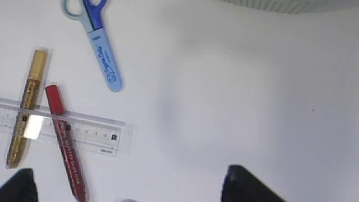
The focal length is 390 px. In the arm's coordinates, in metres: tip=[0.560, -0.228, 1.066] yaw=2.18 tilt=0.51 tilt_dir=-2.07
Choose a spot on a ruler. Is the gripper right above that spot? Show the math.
Ruler: at (49, 126)
Where the gripper would land: (188, 126)
Error right in the picture ≈ -0.147 m
Error up in the picture ≈ 0.000 m
Picture right, in the arm's axes = (cos(yaw), sin(yaw)) = (cos(2.18), sin(2.18)) = (-0.572, 0.820)
Picture up, in the arm's axes = (-sin(yaw), cos(yaw)) = (-0.820, -0.572)
Move = error right × picture right + error up × picture up = -0.147 × (-0.572, 0.820) + 0.000 × (-0.820, -0.572) = (0.084, -0.121) m
New position = tip + move = (0.560, -0.228) + (0.084, -0.121) = (0.644, -0.349) m
Length of the move = √(0.084² + (-0.121)²) = 0.147 m
Lined up (within 0.02 m)? 0.147 ≥ 0.02, so no
